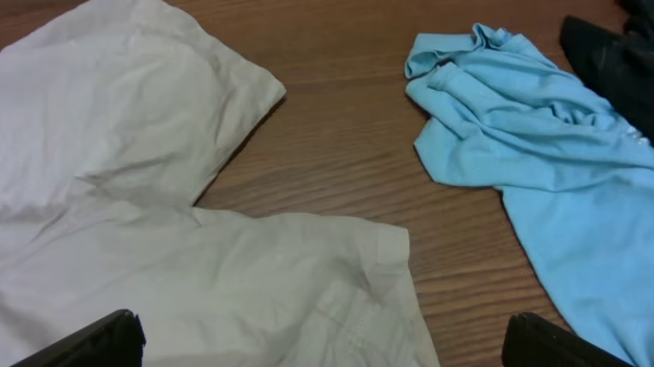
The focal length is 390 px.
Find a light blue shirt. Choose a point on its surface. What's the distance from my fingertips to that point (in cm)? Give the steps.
Where the fingertips would meet: at (322, 332), depth: about 9.5 cm
Light blue shirt: at (525, 136), depth: about 35.7 cm
Ahead = object depth - fingertip depth = 35.7 - 9.5 = 26.2 cm
Right of the fingertips: about 18.6 cm
Down from the fingertips: about -8.4 cm
Distance = sqrt(ahead^2 + right^2 + down^2) = sqrt(26.2^2 + 18.6^2 + (-8.4)^2) = 33.2 cm
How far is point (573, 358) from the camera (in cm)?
7.0
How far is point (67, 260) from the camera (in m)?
0.32
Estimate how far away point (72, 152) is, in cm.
35.7
